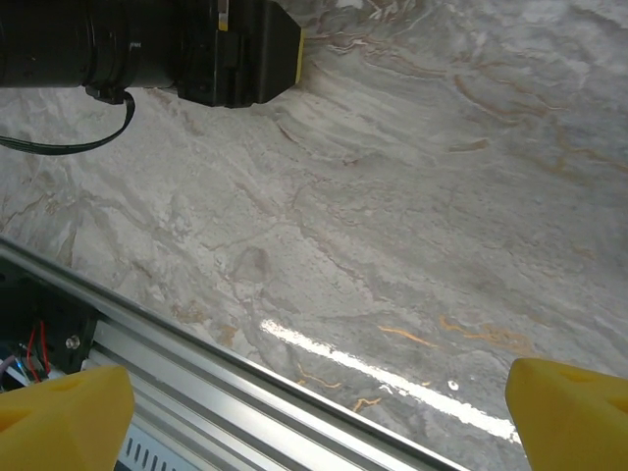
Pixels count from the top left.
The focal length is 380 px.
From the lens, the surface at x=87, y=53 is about 7.2 in away.
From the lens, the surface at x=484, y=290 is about 9.4 in away.
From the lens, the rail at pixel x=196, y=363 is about 12.9 in away.
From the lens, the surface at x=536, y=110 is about 9.2 in away.
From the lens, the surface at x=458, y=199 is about 9.8 in away.
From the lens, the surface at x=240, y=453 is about 11.9 in away.
